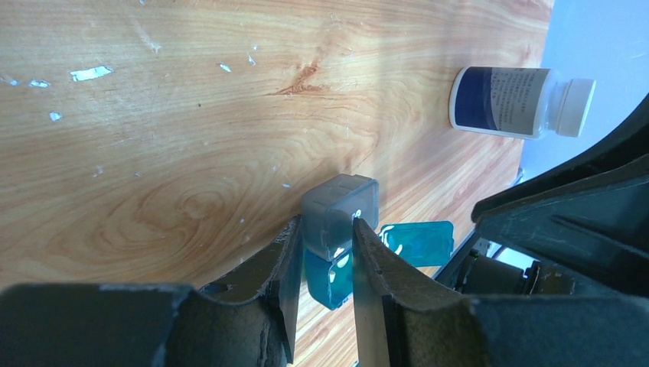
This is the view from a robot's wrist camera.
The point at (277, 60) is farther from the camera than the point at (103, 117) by 38 mm.
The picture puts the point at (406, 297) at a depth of 70 mm.
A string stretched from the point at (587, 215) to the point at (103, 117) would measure 199 mm.
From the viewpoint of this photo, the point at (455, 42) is 242 mm away.
